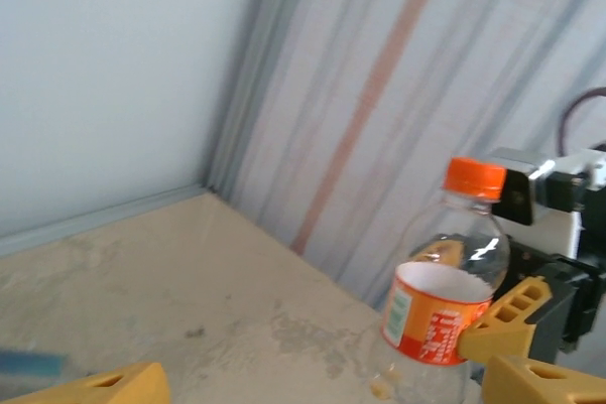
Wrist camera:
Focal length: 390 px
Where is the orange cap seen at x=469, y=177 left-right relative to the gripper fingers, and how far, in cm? 7.7 cm to the right
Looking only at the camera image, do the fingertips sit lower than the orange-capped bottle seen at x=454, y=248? yes
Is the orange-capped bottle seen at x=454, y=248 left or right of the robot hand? right
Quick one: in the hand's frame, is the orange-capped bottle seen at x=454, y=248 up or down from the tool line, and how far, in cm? 2.9 cm down
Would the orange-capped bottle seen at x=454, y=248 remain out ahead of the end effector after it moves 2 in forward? yes
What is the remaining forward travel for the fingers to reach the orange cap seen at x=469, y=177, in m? 0.128 m
